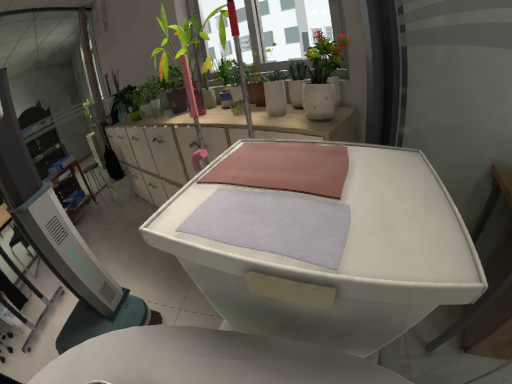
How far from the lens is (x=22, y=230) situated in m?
0.460

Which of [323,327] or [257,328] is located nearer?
[323,327]

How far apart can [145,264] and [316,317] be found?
1441 mm

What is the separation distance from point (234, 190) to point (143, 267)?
1.362m

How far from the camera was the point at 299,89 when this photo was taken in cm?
80.8

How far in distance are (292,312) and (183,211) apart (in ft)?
0.771

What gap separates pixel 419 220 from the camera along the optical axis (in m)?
0.229

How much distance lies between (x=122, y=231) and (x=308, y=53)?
6.547 feet

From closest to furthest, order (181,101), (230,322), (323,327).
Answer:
(323,327)
(230,322)
(181,101)

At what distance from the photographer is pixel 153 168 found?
4.996 ft

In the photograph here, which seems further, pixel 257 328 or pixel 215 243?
pixel 257 328

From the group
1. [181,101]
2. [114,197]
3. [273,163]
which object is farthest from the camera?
[114,197]

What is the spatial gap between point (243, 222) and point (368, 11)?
0.813 metres

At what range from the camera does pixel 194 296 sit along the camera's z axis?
1.116m

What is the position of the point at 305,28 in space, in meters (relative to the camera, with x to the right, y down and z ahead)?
(2.648, -8.746, 8.941)

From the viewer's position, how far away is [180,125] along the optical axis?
3.309 feet

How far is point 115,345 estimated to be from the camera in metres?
0.213

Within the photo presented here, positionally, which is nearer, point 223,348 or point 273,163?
point 223,348

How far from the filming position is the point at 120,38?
1632 mm

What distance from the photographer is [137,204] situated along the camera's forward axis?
2.095 metres

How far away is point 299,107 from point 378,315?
0.825m

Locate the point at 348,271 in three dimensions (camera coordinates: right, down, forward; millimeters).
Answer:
(94, 81, 194)

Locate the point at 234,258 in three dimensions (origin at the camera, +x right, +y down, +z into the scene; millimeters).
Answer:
(-24, 73, 227)
